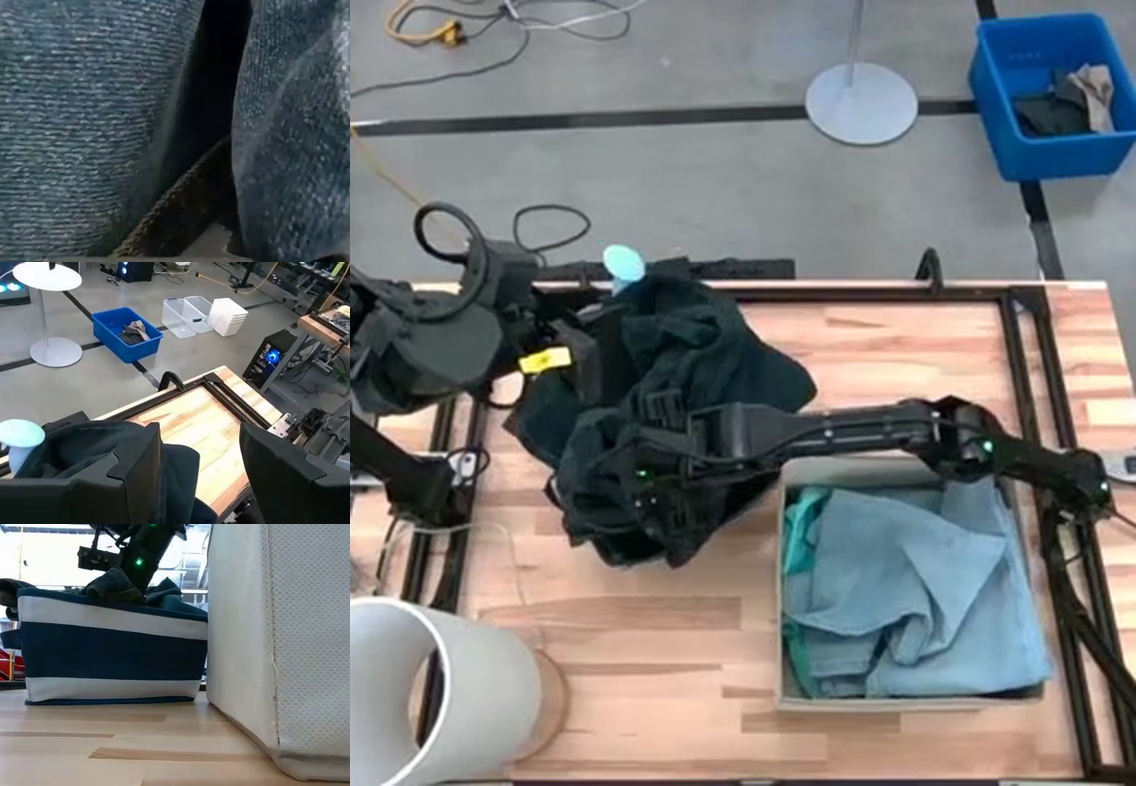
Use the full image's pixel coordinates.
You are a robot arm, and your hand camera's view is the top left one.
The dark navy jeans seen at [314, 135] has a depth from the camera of 0.061 m.
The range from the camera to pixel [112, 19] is 0.096 m.
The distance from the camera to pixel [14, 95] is 0.094 m.
